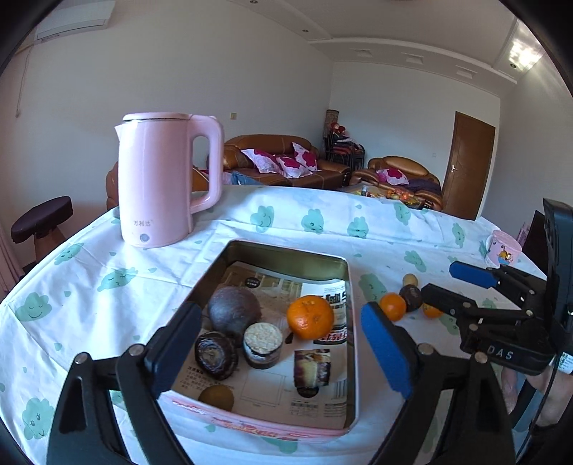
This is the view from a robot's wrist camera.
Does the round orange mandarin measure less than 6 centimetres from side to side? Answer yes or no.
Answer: yes
